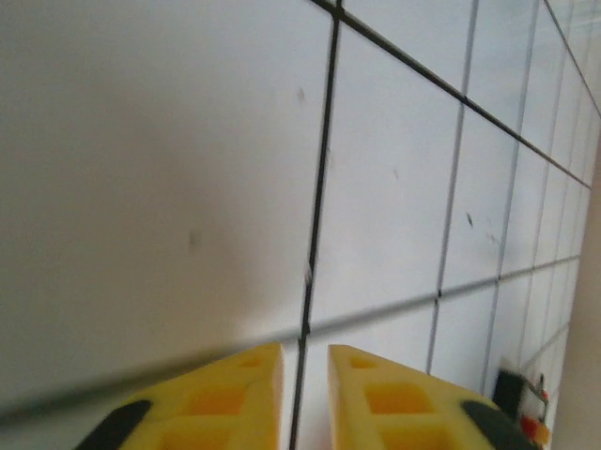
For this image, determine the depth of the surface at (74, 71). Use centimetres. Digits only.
6.5
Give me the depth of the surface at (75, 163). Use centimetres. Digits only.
6.7
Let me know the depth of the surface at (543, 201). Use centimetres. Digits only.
33.2
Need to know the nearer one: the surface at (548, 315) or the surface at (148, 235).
surface at (148, 235)
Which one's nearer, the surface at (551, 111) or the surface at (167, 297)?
surface at (167, 297)
